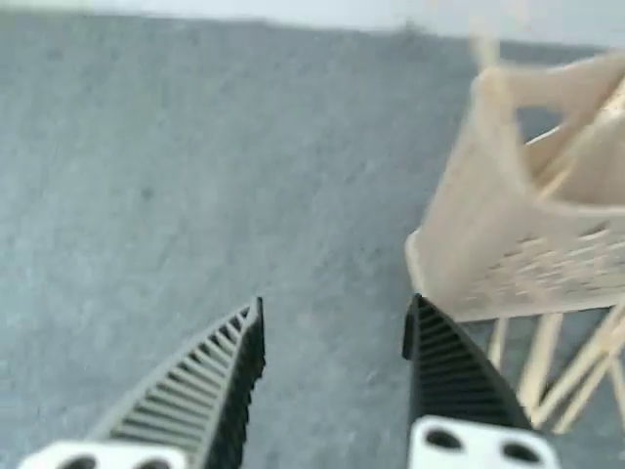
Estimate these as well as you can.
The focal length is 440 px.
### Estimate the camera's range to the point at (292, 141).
Somewhere near 35.5 centimetres.

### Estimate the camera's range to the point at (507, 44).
Somewhere near 41.7 centimetres.

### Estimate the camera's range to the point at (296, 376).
Somewhere near 28.8 centimetres.

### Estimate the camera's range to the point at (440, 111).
Somewhere near 36.6 centimetres.

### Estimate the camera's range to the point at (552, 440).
Somewhere near 27.7 centimetres.

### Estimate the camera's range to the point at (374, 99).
Somewhere near 37.2 centimetres.

